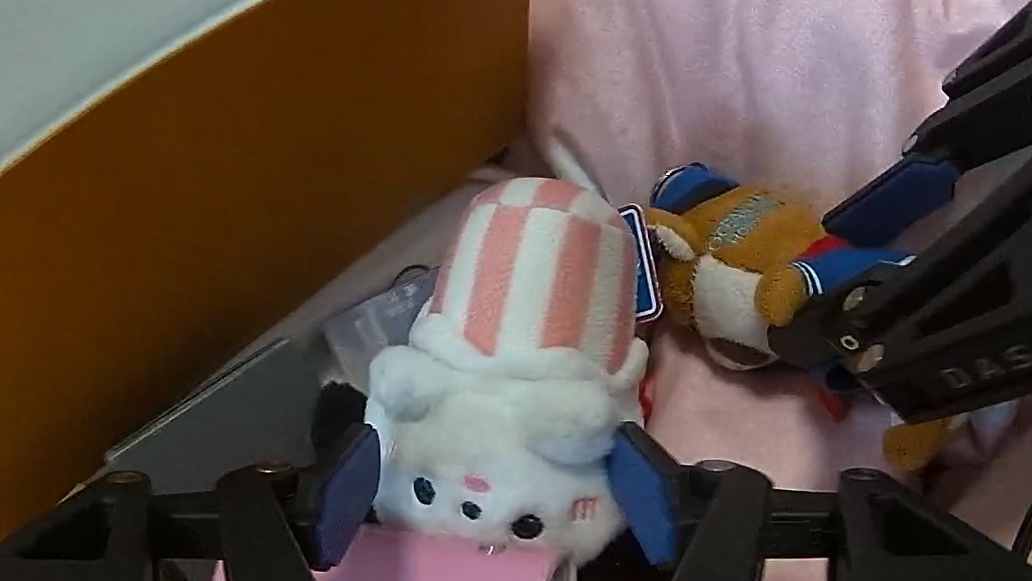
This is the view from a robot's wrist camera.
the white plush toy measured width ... 2.2 inches
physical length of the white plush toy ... 3.4 inches
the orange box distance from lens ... 6.0 inches
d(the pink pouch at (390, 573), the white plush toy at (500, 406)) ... 1.7 inches
